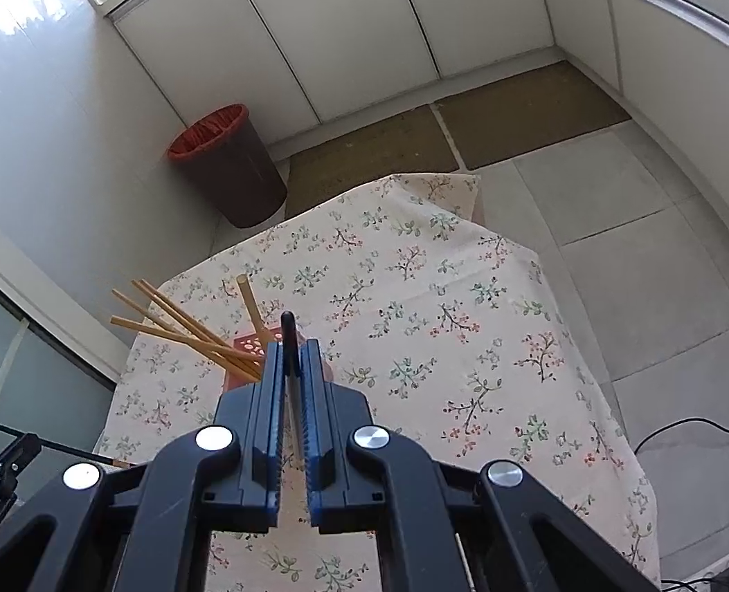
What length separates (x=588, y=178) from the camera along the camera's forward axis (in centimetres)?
84.3

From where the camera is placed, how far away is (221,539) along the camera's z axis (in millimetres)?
388

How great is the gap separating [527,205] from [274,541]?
0.796 metres

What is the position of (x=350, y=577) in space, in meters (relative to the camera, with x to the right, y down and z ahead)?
(-0.001, 0.259, 0.329)

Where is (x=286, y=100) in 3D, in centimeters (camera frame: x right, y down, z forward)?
(-22.5, -59.6, 118.9)

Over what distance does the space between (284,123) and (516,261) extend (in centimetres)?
101.3

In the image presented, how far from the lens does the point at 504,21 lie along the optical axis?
1017mm

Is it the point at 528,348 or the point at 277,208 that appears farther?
the point at 277,208

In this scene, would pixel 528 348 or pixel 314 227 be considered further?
pixel 314 227

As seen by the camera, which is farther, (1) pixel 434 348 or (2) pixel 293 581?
(1) pixel 434 348

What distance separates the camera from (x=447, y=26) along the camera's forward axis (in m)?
1.032

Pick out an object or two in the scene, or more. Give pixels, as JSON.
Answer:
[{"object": "holder", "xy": [248, 348]}]

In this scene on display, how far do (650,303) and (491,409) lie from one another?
1.513 ft

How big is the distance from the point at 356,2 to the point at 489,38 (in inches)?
16.17

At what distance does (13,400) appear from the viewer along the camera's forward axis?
1.390 ft

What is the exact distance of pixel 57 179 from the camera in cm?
68.3

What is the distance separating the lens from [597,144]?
88.9cm

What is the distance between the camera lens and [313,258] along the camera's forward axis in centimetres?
60.4
